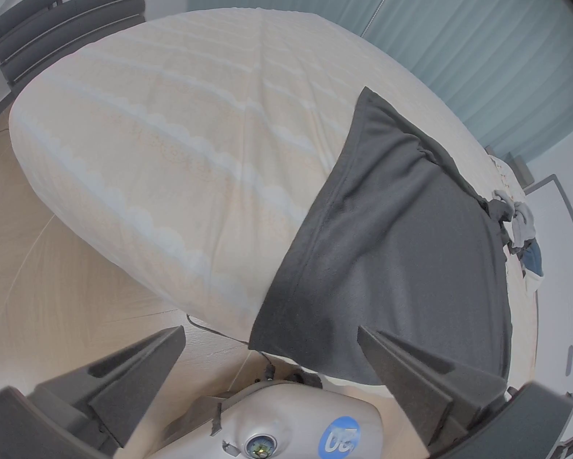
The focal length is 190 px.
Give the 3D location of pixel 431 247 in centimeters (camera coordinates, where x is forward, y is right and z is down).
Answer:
(18.7, 16.7, 1.9)

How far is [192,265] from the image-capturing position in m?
0.113

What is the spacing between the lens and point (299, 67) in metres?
0.252

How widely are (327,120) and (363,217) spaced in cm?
13.2

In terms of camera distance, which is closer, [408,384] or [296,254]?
[408,384]

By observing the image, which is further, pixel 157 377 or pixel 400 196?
pixel 400 196

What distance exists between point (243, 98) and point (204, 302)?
20.1 centimetres

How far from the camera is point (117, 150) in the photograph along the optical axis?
11.3 cm

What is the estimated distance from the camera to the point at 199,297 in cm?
11.7

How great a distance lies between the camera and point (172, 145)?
0.427 feet

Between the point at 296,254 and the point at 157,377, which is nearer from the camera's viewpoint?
the point at 157,377

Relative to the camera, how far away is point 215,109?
0.522 ft

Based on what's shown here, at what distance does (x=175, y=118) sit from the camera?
140 millimetres

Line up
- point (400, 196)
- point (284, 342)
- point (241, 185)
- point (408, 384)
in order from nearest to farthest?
point (408, 384)
point (284, 342)
point (241, 185)
point (400, 196)

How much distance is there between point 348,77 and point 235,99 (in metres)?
0.273

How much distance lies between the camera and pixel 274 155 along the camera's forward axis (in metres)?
0.158

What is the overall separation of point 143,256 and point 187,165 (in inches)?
2.99

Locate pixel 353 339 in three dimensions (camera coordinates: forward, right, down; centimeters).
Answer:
(12.5, 5.1, 8.1)

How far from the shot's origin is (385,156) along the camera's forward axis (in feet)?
0.709

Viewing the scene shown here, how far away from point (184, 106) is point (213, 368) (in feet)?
1.870

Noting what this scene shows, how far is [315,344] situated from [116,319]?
556 millimetres

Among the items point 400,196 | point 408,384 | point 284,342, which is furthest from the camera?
point 400,196

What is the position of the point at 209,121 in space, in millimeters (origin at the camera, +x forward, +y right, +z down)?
(151, -69, -100)
